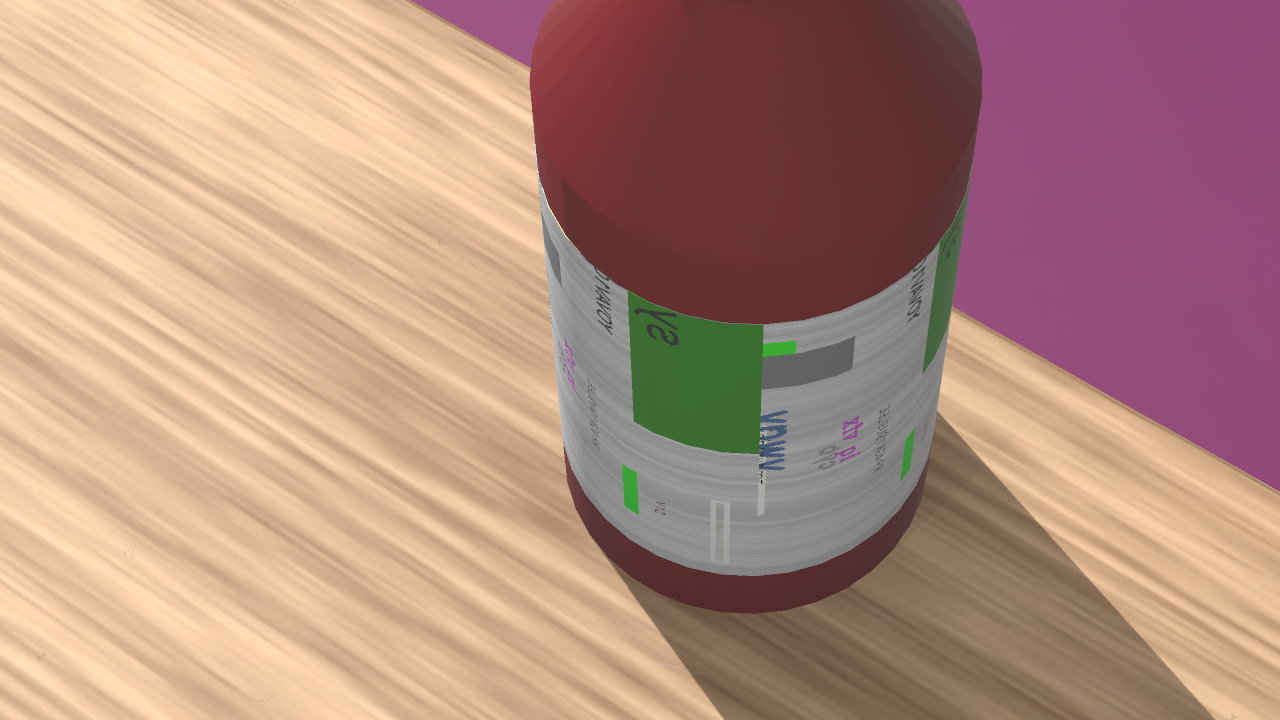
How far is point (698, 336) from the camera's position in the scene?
1.300ft

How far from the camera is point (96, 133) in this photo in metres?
0.530

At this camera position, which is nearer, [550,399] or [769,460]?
[769,460]

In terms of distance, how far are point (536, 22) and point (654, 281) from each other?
109.4cm

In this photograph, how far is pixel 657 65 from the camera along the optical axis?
369 mm

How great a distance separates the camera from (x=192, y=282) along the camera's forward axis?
51.2 centimetres

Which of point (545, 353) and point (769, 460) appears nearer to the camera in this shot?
point (769, 460)

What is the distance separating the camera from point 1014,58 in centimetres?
144.8

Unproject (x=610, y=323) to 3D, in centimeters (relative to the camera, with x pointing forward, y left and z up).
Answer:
(40.7, 0.4, 0.5)

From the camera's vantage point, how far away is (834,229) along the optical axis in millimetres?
376

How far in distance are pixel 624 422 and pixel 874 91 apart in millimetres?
83

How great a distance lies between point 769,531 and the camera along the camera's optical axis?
0.447 meters

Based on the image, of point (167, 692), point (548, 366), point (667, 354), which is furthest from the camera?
point (548, 366)

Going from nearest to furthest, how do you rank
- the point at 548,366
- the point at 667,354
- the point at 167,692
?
1. the point at 667,354
2. the point at 167,692
3. the point at 548,366

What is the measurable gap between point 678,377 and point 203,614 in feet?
0.376

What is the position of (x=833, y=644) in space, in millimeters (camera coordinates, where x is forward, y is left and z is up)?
(470, -34, -49)

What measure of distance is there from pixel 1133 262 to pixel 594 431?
974 mm

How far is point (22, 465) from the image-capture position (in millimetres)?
492

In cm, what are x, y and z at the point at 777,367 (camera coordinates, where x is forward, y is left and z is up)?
(40.2, -2.0, -0.1)

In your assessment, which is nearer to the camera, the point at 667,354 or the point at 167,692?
the point at 667,354

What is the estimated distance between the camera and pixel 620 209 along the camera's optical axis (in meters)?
0.380

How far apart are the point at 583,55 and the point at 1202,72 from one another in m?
1.109

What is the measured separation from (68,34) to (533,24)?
3.061 ft
